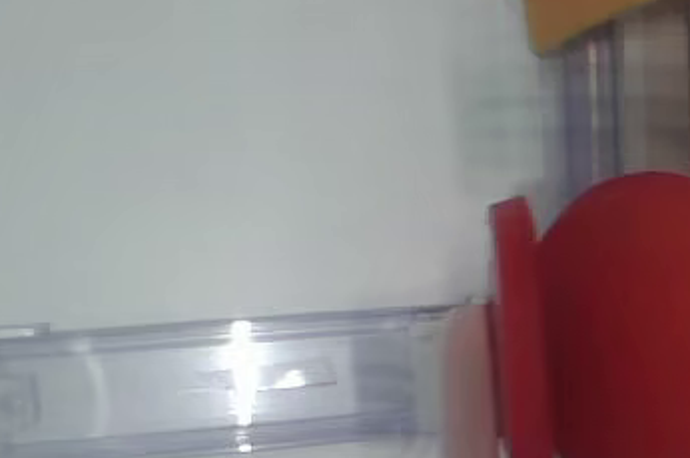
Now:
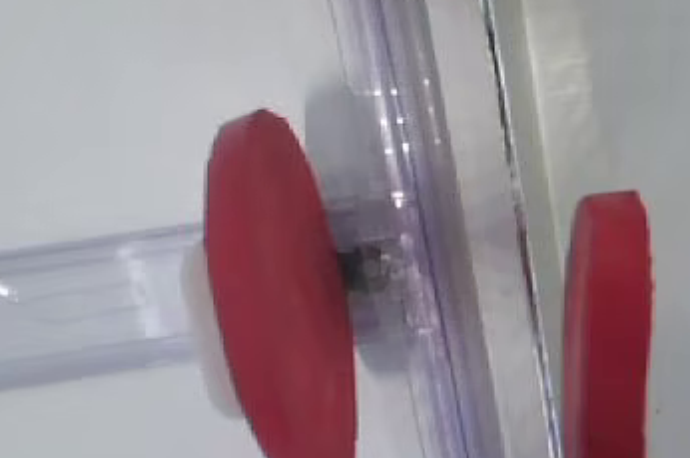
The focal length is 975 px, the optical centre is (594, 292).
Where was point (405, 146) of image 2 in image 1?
hidden
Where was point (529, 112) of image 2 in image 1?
out of view
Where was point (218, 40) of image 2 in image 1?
[441, 146]
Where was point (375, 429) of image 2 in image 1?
out of view
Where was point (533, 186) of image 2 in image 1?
out of view
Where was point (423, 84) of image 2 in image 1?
hidden
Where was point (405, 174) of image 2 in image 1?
hidden
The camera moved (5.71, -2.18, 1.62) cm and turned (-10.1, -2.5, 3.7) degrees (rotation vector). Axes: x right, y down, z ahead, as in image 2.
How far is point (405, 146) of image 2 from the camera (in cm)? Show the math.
Same point in image 1: hidden, so can't triangulate
Depth ≈ 24.8 cm
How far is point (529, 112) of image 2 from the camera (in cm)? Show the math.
Same point in image 1: out of view, so can't triangulate
Depth ≈ 24.9 cm
